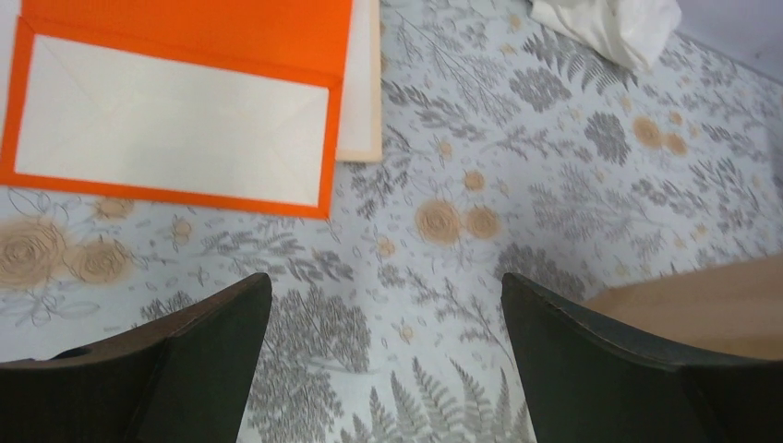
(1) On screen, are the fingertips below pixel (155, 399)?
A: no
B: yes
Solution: A
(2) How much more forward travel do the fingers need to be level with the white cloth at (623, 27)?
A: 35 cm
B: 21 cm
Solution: A
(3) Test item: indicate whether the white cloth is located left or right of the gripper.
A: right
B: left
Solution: A
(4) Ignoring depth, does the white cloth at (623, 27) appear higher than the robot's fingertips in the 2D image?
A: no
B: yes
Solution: B
